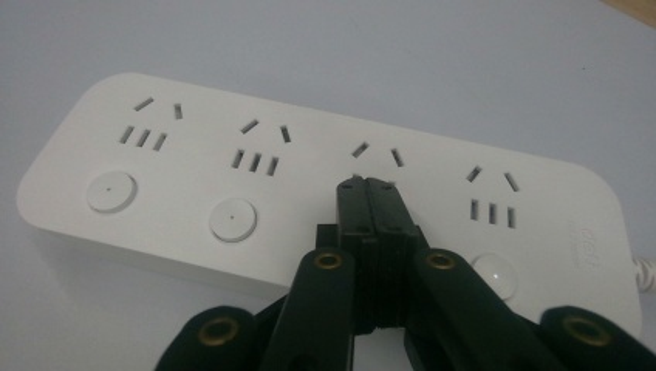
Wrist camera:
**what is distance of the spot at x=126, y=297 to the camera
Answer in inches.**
4.9 in

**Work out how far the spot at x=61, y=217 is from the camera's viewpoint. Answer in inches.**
4.2 in

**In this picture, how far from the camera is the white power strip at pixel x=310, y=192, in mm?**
114 mm

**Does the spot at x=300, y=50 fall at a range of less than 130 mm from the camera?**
no

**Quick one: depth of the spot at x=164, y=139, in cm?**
12.0 cm

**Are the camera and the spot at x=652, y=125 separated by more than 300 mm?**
no

